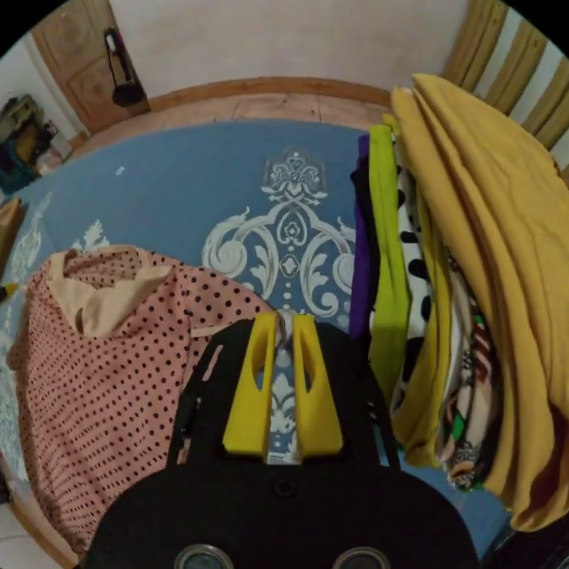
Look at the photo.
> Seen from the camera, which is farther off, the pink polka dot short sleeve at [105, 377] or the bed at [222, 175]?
the bed
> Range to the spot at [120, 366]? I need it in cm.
approx. 33 centimeters
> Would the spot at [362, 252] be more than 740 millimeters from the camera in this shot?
no
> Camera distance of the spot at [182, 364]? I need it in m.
approx. 0.32 meters
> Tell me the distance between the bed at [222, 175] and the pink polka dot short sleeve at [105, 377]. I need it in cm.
approx. 51 centimeters
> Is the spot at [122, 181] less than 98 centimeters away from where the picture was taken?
yes
